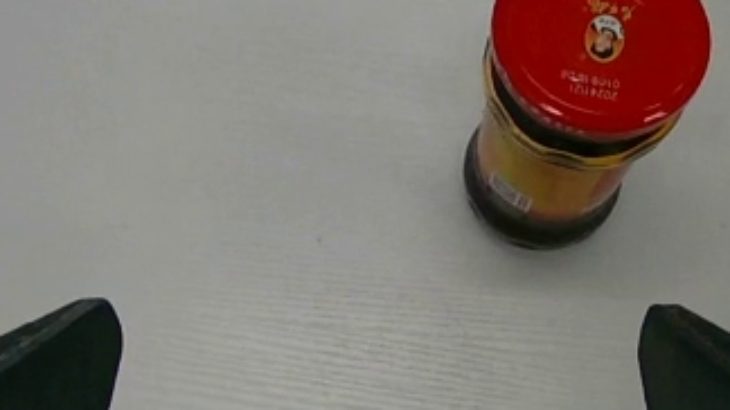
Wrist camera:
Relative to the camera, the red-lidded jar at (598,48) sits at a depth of 10 in.
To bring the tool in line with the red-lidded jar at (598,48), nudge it right.
